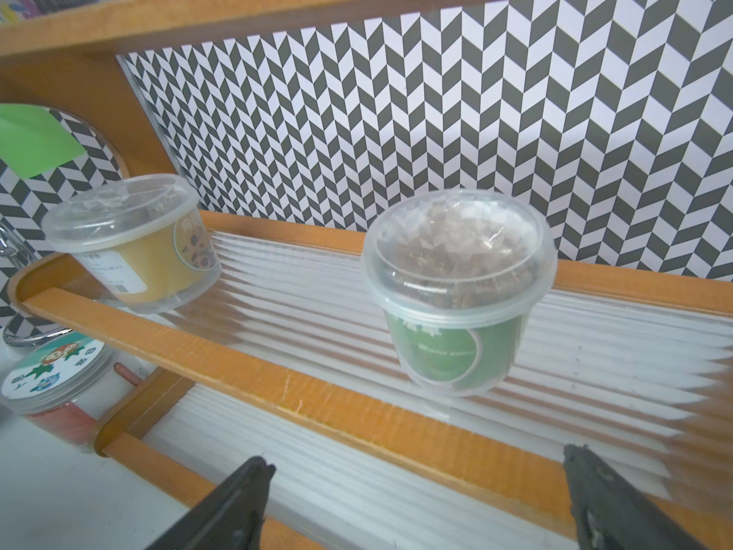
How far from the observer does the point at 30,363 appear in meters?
0.306

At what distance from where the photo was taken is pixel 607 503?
64 mm

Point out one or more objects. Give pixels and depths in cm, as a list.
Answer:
- shelf (317, 395): 14.2 cm

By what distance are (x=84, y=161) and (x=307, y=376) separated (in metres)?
0.699

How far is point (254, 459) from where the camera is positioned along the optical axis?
9.4 cm

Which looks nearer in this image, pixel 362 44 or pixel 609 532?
pixel 609 532

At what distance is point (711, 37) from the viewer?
0.813ft

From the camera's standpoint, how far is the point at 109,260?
7.60 inches

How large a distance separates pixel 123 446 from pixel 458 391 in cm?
32.7

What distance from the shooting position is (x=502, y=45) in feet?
1.070

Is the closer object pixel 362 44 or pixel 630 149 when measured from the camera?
pixel 630 149

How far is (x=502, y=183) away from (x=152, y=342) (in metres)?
0.400

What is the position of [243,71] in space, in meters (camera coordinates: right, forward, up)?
(-0.186, 0.502, 0.292)

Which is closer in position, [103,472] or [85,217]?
[85,217]

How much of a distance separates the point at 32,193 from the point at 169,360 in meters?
0.611

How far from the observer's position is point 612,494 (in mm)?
63

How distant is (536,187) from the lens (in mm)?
380

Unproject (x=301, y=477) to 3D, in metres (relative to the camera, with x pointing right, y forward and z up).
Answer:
(-0.054, 0.258, -0.159)
